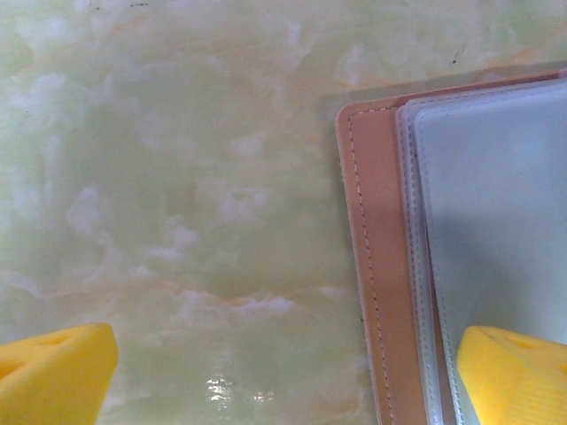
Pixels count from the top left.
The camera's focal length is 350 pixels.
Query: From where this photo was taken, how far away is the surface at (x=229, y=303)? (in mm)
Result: 105 mm.
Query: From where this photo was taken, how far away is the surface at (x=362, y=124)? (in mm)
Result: 102 mm.
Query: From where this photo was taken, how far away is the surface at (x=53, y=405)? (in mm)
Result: 71 mm.
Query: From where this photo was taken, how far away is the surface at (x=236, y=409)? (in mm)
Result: 105 mm.
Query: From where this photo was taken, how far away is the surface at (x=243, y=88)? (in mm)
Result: 105 mm.
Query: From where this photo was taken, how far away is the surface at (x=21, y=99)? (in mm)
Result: 110 mm.
